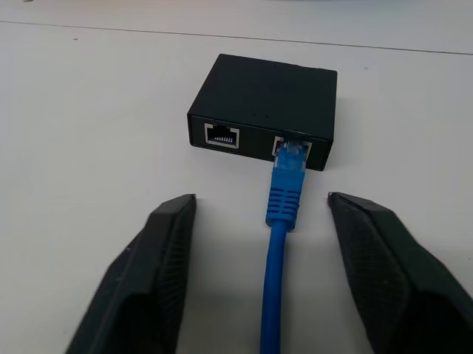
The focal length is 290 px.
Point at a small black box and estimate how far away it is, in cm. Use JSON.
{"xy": [253, 103], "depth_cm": 11.9}
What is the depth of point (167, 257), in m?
0.07
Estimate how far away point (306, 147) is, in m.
0.11
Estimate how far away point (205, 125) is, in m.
0.12
